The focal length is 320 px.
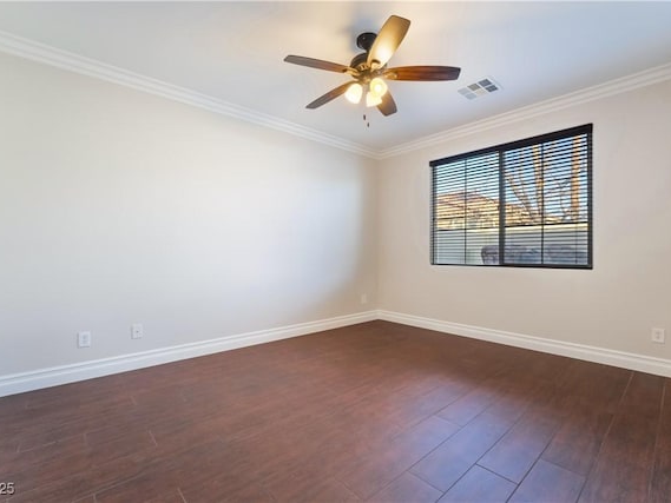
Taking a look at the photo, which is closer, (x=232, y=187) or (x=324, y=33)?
(x=324, y=33)

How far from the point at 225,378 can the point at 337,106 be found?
9.60ft

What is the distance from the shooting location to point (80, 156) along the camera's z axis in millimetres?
2548

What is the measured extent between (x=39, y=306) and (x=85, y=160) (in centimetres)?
122

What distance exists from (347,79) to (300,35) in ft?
2.32

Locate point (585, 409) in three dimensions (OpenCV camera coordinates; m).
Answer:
(1.68, 1.07, 2.19)

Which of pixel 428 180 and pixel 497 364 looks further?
pixel 428 180

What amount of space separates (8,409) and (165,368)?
1021 millimetres

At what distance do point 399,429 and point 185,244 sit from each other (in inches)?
98.8

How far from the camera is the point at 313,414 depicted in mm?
2092

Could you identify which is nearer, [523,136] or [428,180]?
[523,136]

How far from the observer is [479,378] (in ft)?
8.90

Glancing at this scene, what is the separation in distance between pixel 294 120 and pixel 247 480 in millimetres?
3536

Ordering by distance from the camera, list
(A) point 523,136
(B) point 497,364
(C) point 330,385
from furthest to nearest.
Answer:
(A) point 523,136, (B) point 497,364, (C) point 330,385

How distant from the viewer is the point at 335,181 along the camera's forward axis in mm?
4487

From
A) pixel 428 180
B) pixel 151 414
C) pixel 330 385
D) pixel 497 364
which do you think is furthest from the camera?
pixel 428 180

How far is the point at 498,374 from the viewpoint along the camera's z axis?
2.81m

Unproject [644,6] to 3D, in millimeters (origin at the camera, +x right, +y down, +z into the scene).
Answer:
(1951, -1552, 2065)

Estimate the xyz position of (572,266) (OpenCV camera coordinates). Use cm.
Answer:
(238, 16, 326)

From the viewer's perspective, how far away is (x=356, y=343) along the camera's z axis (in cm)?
372

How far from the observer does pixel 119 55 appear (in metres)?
2.48

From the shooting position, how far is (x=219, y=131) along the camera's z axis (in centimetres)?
334

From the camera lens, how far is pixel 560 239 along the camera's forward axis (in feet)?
11.0
